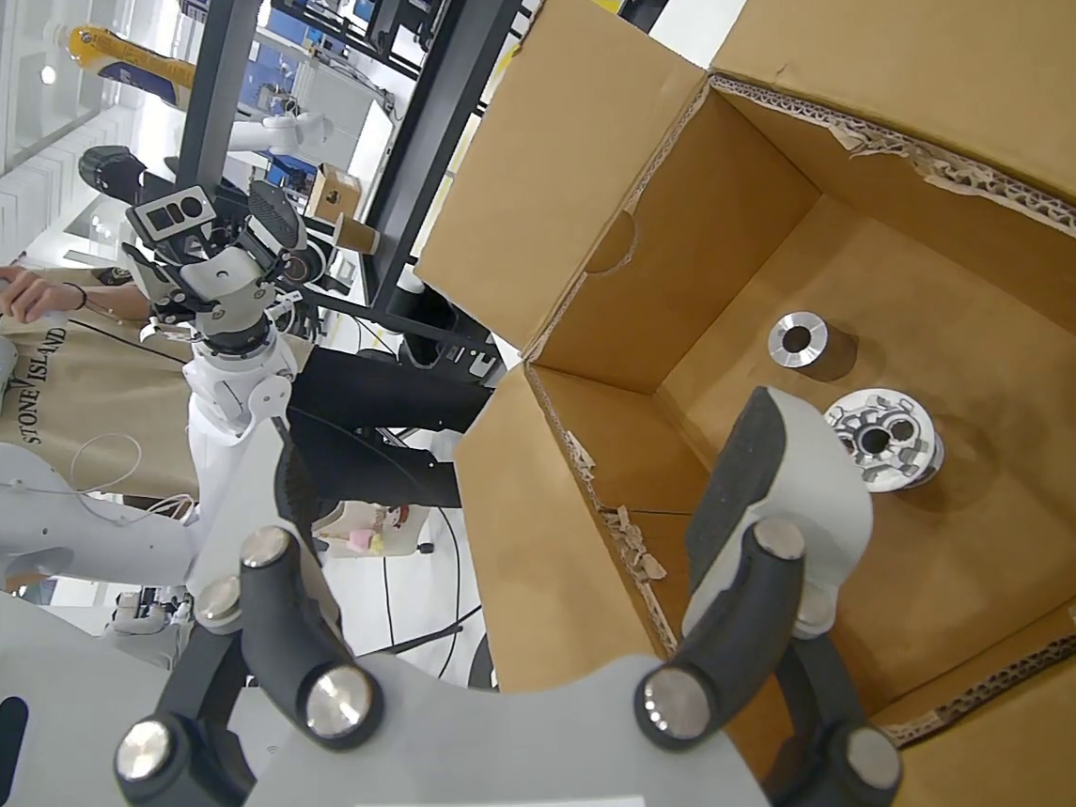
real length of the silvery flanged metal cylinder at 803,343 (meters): 0.061
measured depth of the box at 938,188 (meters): 0.177
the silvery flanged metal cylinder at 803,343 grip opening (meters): 0.038
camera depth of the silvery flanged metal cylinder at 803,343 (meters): 0.310
